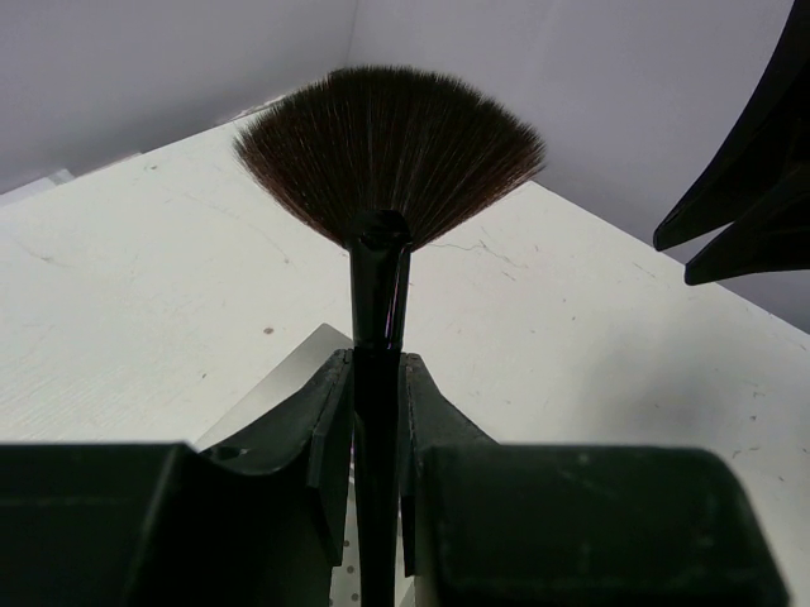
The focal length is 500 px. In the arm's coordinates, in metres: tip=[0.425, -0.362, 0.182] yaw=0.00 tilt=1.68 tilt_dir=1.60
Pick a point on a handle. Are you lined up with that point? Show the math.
Handle: at (377, 381)
Where the gripper would land, going straight down: (377, 364)
Offset right in the picture ≈ -0.001 m
Offset up in the picture ≈ -0.013 m
Picture right, in the arm's axes = (cos(yaw), sin(yaw)) = (cos(0.00), sin(0.00)) = (1.000, 0.000)
Picture up, in the arm's axes = (-sin(yaw), cos(yaw)) = (0.000, 1.000)
Move = offset right × picture right + offset up × picture up = -0.001 × (1.000, 0.000) + (-0.013) × (0.000, 1.000) = (-0.001, -0.013) m
Goal = tip + move = (0.425, -0.362) + (-0.001, -0.013) = (0.424, -0.375) m
Length of the move = √((-0.001)² + (-0.013)²) = 0.013 m
Lined up (within 0.02 m)? 0.013 < 0.02, so yes
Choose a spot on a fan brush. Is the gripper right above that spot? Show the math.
Fan brush: at (387, 152)
Where the gripper would land, going straight down: (377, 364)
Offset right in the picture ≈ -0.010 m (as if seen from straight overhead; perspective puts the point's pixel right of the landing spot)
Offset up in the picture ≈ 0.026 m
Picture right, in the arm's axes = (cos(yaw), sin(yaw)) = (cos(0.00), sin(0.00)) = (1.000, 0.000)
Picture up, in the arm's axes = (-sin(yaw), cos(yaw)) = (0.000, 1.000)
Move = offset right × picture right + offset up × picture up = -0.010 × (1.000, 0.000) + 0.026 × (0.000, 1.000) = (-0.010, 0.026) m
Goal = tip + move = (0.425, -0.362) + (-0.010, 0.026) = (0.415, -0.336) m
Length of the move = √((-0.010)² + 0.026²) = 0.028 m
Lined up (within 0.02 m)? 0.028 ≥ 0.02, so no
